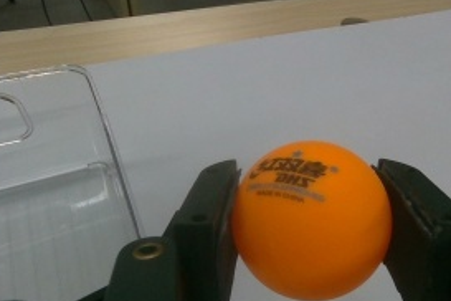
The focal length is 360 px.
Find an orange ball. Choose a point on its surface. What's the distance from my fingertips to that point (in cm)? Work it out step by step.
Where the fingertips would meet: pixel (303, 190), depth ≈ 11.4 cm
Orange ball: pixel (313, 212), depth ≈ 6.8 cm
Ahead = object depth − fingertip depth = 6.8 − 11.4 = -4.6 cm
Right of the fingertips ≈ -0.2 cm
Down from the fingertips ≈ 0.1 cm
Distance = √(ahead² + right² + down²) = √((-4.6)² + (-0.2)² + 0.1²) = 4.6 cm
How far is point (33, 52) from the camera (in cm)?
33.0
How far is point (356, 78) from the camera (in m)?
0.343
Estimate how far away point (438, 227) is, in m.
0.060
